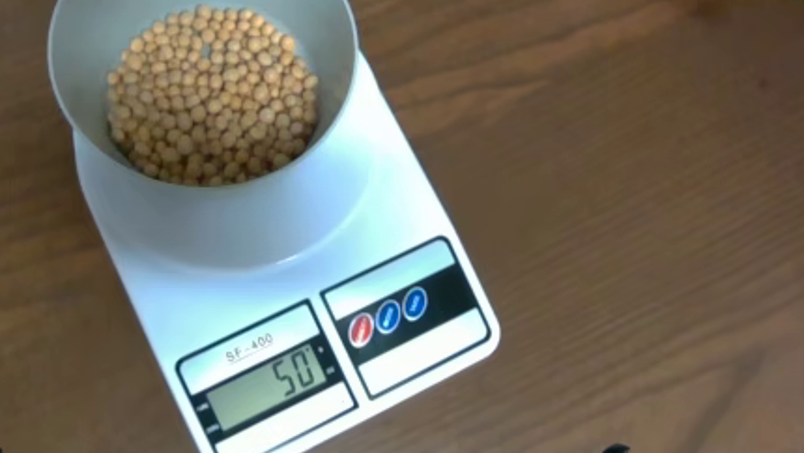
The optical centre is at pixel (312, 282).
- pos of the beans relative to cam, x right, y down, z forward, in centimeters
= (-4.6, -8.2, 27.0)
